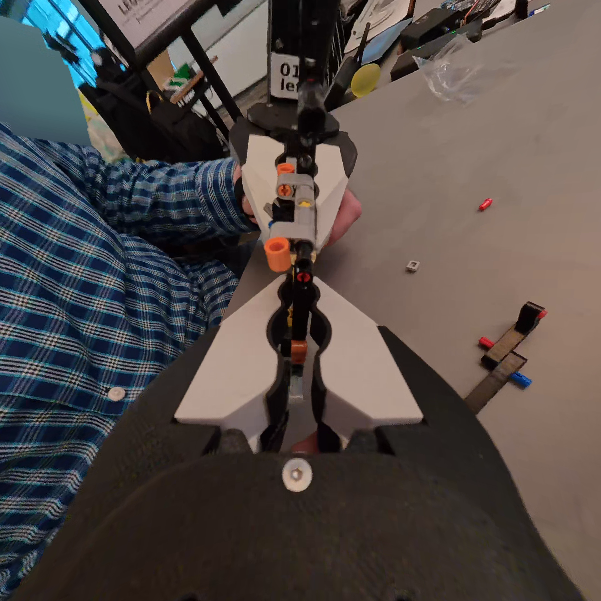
please estimate depth for the spot at (202, 304)
Use cm. Answer in JSON.

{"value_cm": 34}

In terms of distance to the camera, which is greater: the spot at (367, 145) or the spot at (16, 268)? Answer in JSON.

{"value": "spot at (367, 145)"}

Checking: how far is the spot at (495, 414) from my camera right now in cm? Answer in JSON.

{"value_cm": 14}

Determine whether the spot at (290, 74) or the spot at (342, 360) is closer to the camera. Answer in JSON.

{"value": "spot at (342, 360)"}

Please report the distance between the lens and the spot at (43, 261). Use cm. Answer in JSON.

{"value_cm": 20}

